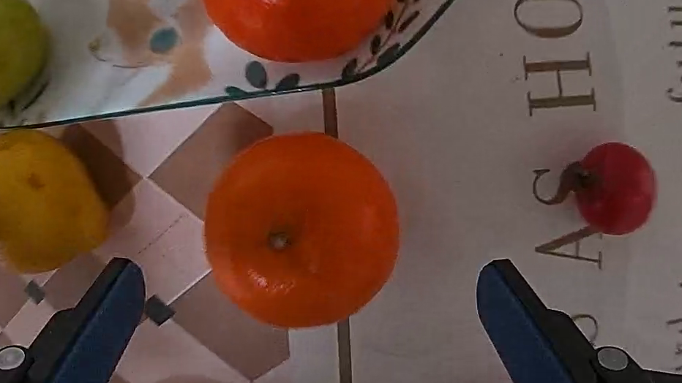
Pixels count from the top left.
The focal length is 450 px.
Question: Scanning this image left to right, as in English, would you reach the oval patterned plate at [135, 40] before or after the centre?
[A] after
[B] before
Answer: [B]

Question: From the point of view of a person staring straight into this camera, is the oval patterned plate at [135, 40] toward their right or left?
[A] left
[B] right
Answer: [B]

